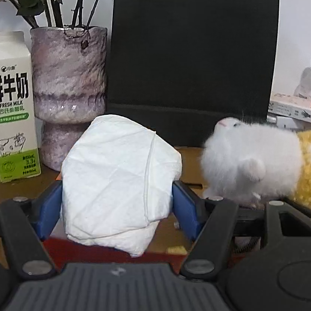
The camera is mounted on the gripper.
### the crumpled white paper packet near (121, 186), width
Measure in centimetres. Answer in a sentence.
Edge to edge, the crumpled white paper packet near (121, 186) spans 6.4 centimeters.

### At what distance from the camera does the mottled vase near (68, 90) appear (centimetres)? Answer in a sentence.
The distance between the lens and the mottled vase near (68, 90) is 40.7 centimeters.

